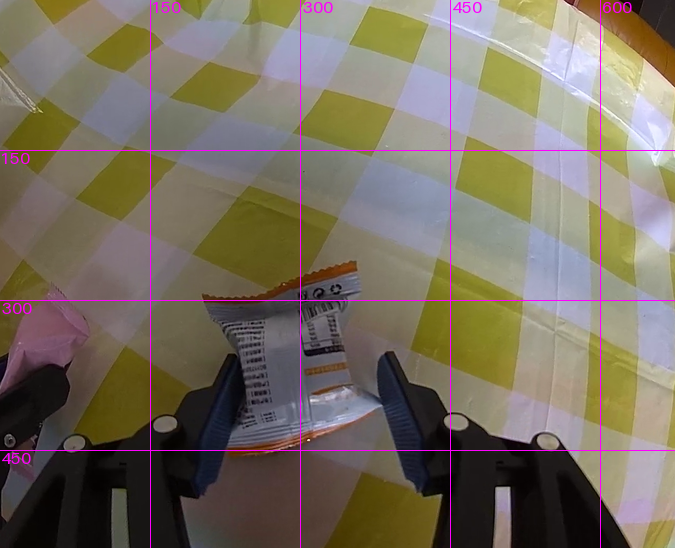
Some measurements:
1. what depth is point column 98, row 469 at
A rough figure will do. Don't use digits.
two inches
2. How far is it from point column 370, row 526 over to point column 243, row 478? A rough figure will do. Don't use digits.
two inches
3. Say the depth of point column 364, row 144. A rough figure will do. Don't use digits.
eight inches
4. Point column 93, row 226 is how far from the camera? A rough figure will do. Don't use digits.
six inches
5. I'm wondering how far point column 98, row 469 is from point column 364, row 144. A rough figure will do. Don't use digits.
eight inches
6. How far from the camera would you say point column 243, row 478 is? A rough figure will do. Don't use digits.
four inches
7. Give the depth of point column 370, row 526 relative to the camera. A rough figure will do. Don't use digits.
four inches
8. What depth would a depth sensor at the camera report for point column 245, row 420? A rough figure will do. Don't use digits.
four inches
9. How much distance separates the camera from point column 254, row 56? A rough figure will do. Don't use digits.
nine inches
